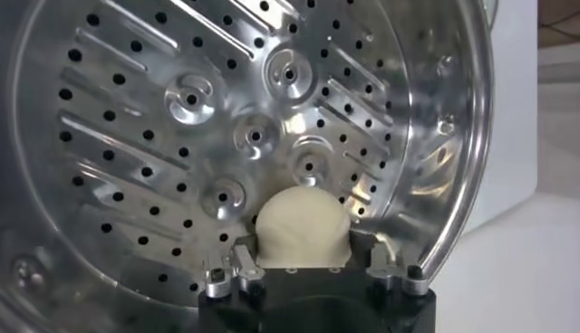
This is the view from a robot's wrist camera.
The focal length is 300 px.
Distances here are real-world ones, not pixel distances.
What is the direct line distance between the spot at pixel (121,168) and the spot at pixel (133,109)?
4.0 centimeters
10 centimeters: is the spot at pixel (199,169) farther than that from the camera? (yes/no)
yes
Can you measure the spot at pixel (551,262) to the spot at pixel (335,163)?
44.6 centimeters
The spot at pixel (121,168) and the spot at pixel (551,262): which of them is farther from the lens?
the spot at pixel (551,262)
